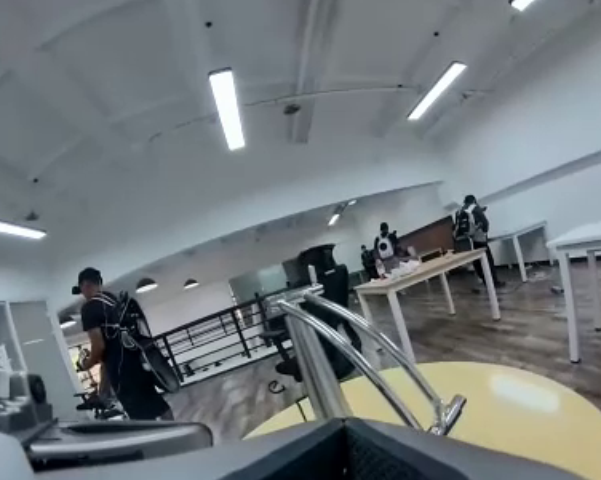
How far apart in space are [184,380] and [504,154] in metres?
6.681

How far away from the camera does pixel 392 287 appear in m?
1.721

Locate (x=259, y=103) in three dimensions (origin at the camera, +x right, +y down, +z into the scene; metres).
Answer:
(-0.481, -1.538, 2.695)

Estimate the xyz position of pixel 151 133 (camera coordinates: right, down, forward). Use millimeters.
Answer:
(-2192, -1620, 3381)

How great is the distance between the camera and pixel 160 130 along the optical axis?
133.60 inches

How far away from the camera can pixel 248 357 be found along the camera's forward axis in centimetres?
374.4

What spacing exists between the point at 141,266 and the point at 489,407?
468.5cm

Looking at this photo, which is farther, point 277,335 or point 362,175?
point 362,175

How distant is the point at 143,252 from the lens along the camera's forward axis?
3888 mm

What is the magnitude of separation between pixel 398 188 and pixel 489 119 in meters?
2.045

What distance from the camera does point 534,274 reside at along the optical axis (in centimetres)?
256.7

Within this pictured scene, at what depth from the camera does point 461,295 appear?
10.220ft

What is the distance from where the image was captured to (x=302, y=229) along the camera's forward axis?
5.675m

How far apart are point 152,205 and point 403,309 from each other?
4556 mm

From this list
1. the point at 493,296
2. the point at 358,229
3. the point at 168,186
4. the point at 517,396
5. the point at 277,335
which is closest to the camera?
the point at 517,396

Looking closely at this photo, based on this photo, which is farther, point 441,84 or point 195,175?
point 195,175

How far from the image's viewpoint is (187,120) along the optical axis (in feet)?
11.184

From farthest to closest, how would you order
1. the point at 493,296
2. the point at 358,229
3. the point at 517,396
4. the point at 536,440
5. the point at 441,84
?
the point at 358,229, the point at 441,84, the point at 493,296, the point at 517,396, the point at 536,440

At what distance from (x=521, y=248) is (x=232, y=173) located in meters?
5.160

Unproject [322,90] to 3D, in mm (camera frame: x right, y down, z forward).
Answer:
(246, -2186, 3410)

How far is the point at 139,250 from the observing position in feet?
12.749

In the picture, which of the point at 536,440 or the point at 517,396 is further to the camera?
the point at 517,396

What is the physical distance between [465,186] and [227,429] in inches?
210.36
